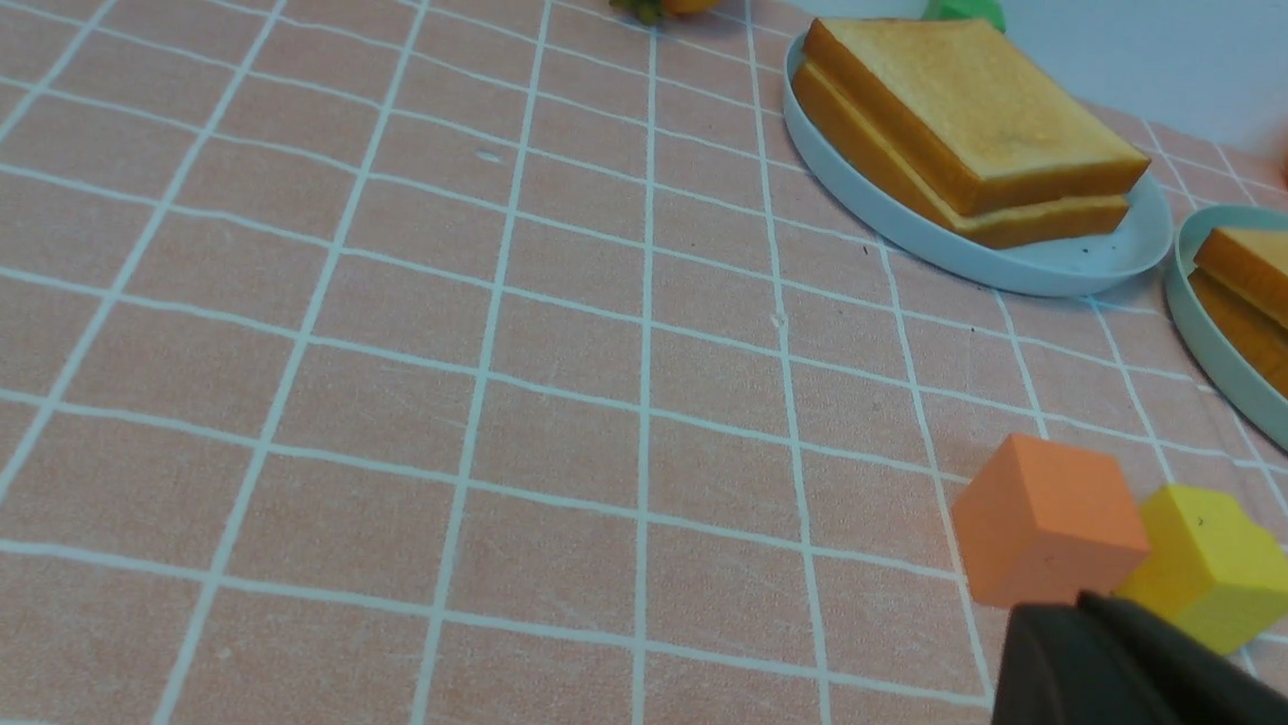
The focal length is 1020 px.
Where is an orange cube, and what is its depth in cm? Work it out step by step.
Position in the image: (1045, 513)
Edges: (958, 539), (1131, 496)
Size in pixels = √((1131 - 958)² + (539 - 496)²) = 178 px
Physical size ≈ 4.9 cm
Distance from the camera = focal length × physical size / size in pixels = 1020 × 4.9 / 178 = 28.1 cm
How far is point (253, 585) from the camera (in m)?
0.23
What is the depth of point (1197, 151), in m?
0.58
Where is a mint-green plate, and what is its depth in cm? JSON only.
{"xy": [1272, 413], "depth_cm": 39.2}
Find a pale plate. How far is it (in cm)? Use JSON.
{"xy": [1070, 265], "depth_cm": 43.8}
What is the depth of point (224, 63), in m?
0.35
